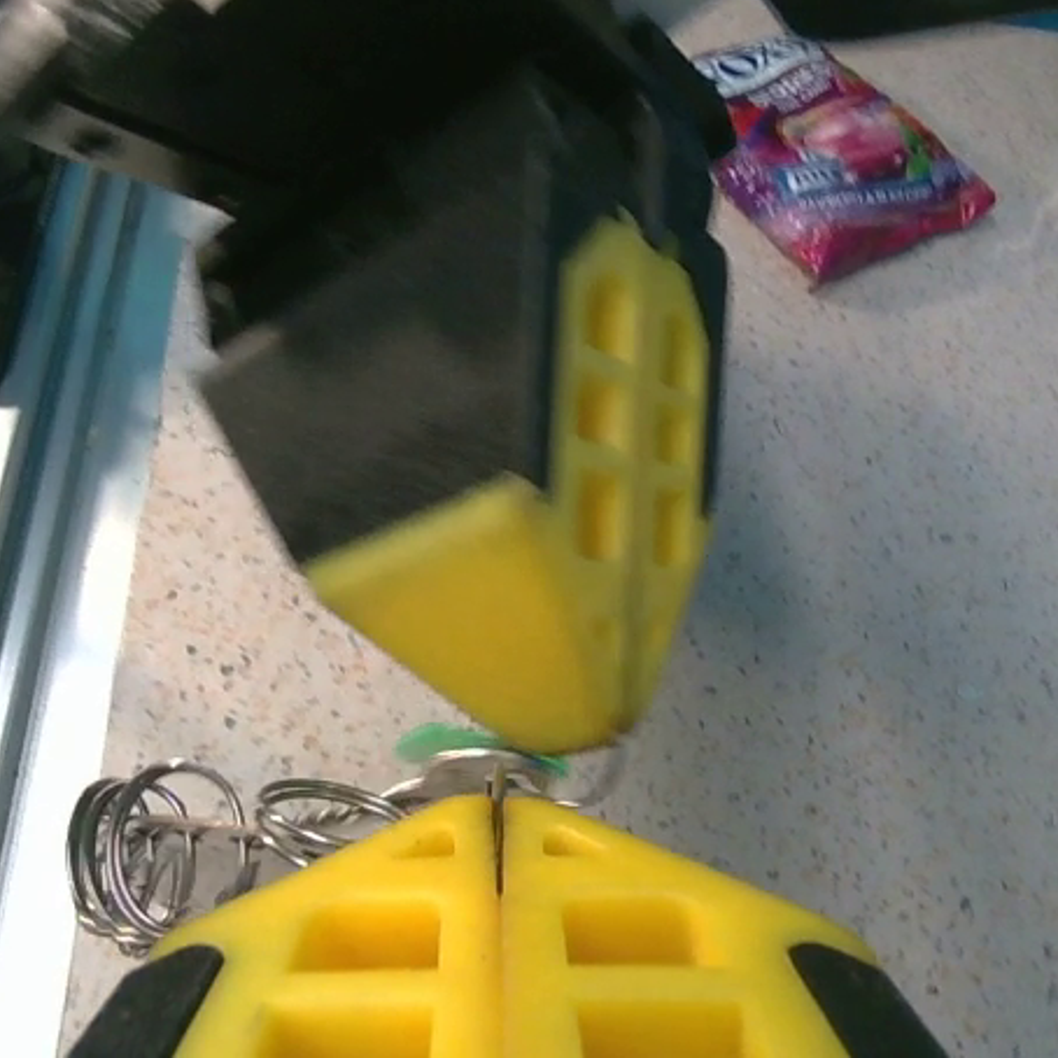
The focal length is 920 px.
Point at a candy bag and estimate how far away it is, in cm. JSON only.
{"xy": [840, 173], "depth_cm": 41.9}
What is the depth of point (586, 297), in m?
0.103
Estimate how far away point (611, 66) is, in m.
0.109
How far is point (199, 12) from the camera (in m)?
0.090
